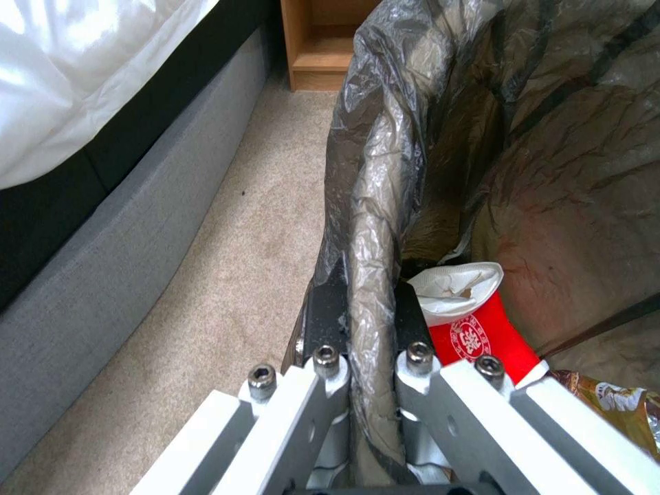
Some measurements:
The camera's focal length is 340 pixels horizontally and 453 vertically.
the surface at 96,96 range from camera: 51 cm
deeper of the surface at 148,221 and the surface at 45,221: the surface at 148,221
depth to the surface at 164,421: 59 cm
